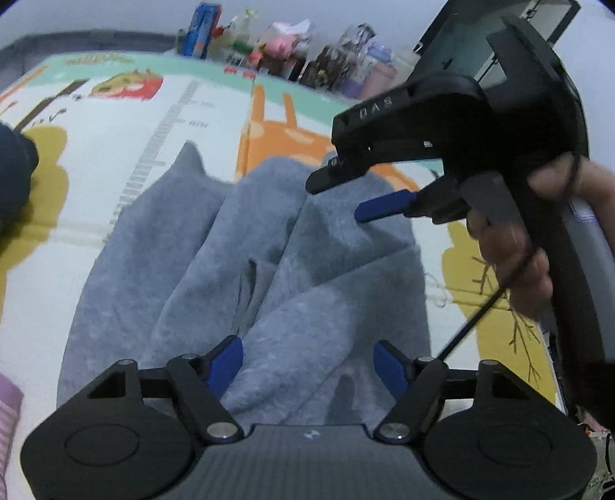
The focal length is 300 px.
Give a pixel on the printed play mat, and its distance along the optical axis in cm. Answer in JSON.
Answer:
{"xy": [124, 124], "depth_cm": 32.4}

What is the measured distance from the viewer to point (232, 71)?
1.938ft

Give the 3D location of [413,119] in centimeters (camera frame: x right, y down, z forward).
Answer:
(4.8, -6.1, 12.1)

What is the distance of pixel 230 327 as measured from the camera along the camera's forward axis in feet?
0.52

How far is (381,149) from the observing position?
0.15m

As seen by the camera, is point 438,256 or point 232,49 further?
point 232,49

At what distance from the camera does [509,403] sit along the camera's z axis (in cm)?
5.7

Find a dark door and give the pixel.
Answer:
(464,34)

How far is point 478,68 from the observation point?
4.936 feet

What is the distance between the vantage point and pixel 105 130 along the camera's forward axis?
30.2cm

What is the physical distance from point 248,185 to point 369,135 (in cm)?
11.8

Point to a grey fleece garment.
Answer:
(270, 261)

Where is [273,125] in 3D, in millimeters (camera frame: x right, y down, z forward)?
(-57, -210, 466)

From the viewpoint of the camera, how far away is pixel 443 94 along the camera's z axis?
0.334 feet

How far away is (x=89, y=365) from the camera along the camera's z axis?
113 millimetres

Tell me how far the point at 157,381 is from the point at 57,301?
0.17m

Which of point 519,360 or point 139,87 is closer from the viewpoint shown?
point 519,360

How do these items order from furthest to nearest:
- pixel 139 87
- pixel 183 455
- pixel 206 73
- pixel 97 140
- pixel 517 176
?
pixel 206 73
pixel 139 87
pixel 97 140
pixel 517 176
pixel 183 455

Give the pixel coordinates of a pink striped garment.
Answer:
[3,427]

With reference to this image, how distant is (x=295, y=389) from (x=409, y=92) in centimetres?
15.2

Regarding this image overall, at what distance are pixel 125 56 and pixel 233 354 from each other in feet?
2.46
